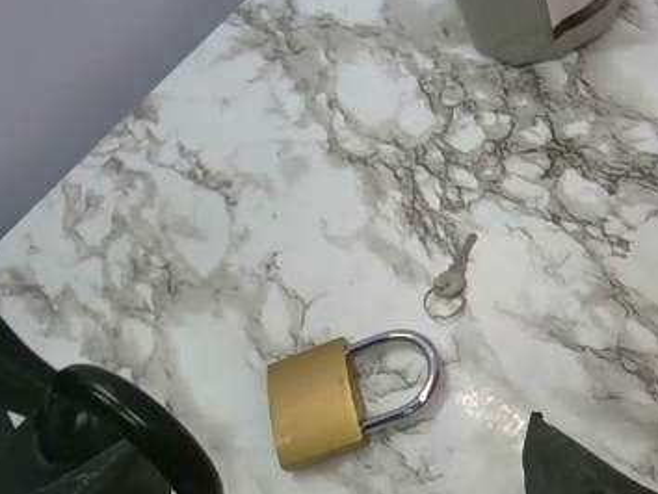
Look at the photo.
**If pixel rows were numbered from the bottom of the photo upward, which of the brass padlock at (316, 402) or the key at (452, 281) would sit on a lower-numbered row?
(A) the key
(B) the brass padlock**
(B)

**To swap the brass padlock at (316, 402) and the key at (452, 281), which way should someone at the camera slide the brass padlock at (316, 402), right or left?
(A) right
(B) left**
(A)

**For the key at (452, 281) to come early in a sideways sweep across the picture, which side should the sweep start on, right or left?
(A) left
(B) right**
(B)

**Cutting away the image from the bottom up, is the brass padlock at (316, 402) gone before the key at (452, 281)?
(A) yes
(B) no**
(A)

